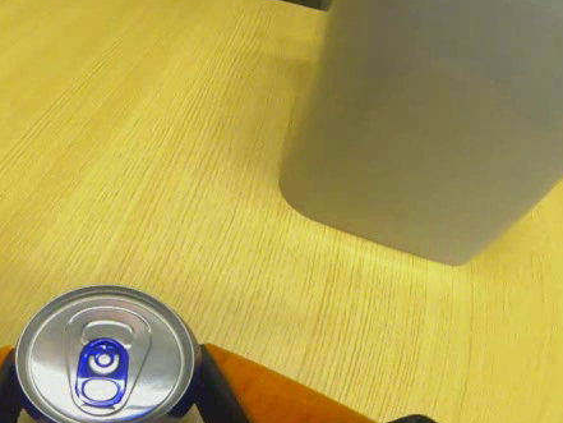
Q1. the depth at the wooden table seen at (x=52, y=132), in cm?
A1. roughly 27.5 centimetres

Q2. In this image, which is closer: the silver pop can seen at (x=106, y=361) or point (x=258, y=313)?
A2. the silver pop can seen at (x=106, y=361)

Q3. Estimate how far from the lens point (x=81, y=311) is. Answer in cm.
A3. roughly 12.0 centimetres

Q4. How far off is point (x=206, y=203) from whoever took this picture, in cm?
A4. roughly 27.9 centimetres

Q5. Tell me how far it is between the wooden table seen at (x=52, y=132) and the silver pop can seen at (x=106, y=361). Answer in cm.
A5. roughly 24.1 centimetres

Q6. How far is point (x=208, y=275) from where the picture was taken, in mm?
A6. roughly 246 millimetres

